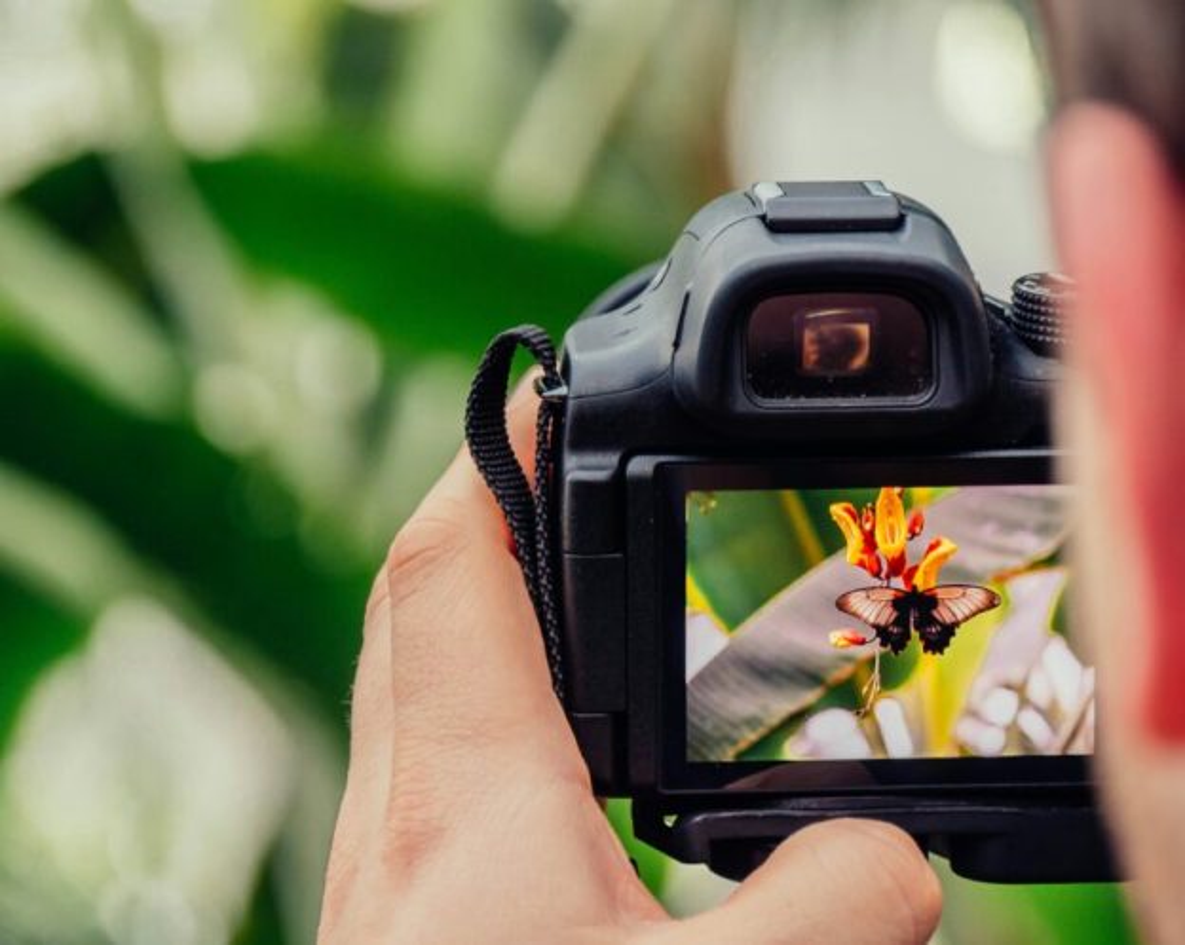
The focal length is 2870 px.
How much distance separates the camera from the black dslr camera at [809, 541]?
16.9 in.
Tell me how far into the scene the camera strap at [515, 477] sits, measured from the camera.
17.9 in.
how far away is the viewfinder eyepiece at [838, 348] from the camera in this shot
17.1 in.
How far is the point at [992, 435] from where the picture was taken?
17.0 in.
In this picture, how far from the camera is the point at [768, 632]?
17.1 in.
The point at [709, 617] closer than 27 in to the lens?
Yep.
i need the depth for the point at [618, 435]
17.1 in.
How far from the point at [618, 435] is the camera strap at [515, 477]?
1.0 in.
